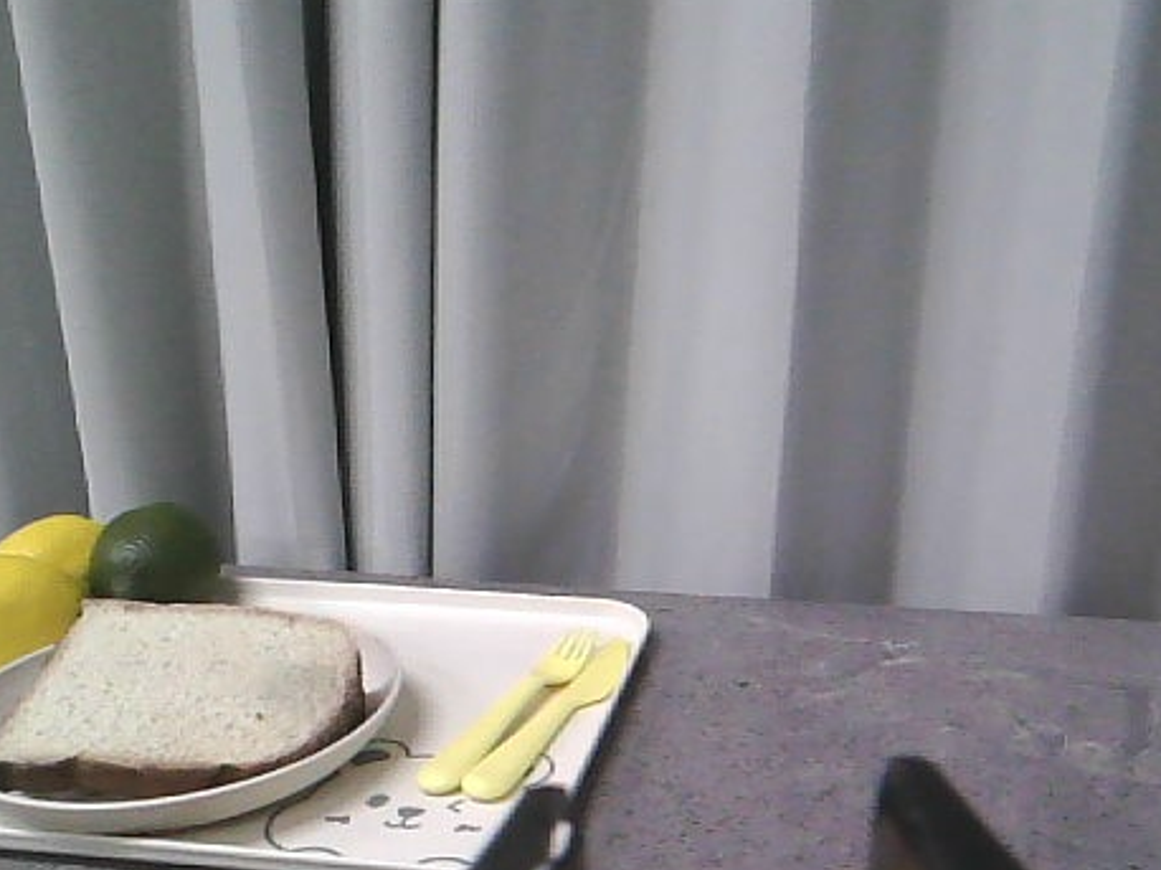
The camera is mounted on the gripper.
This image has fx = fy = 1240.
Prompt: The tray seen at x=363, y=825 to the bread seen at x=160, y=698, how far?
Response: Around 0.106 metres, point to point.

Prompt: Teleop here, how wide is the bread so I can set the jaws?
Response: That'd be about 0.142 metres.

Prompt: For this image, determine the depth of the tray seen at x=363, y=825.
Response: I'd say 0.536 metres.

